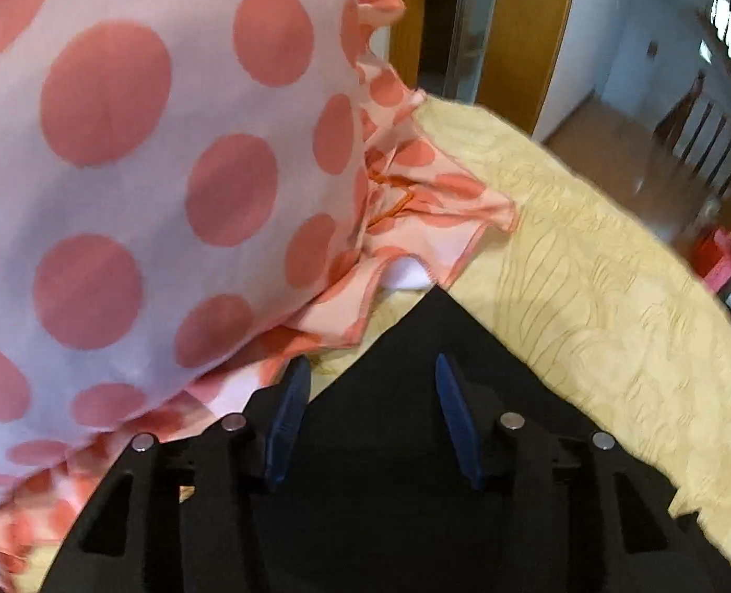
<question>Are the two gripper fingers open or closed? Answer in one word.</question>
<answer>Open</answer>
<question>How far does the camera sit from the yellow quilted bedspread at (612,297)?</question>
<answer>133 millimetres.</answer>
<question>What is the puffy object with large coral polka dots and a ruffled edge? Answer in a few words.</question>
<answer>A pillow</answer>
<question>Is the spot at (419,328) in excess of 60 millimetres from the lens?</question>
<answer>Yes.</answer>
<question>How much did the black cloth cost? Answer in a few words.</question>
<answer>Can't tell from the photo</answer>
